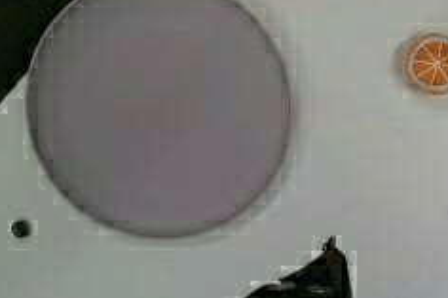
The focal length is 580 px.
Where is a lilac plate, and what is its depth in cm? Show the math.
Pixel: (158, 105)
Edges: (27, 105), (289, 105)
Span in the image = 289 − 27 = 262 px
True span ≈ 21.8 cm
Depth = focal length × true span / span in the image = 580 × 21.8 / 262 = 48.3 cm
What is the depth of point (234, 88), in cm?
49.5
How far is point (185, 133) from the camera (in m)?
0.495
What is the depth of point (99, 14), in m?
0.480
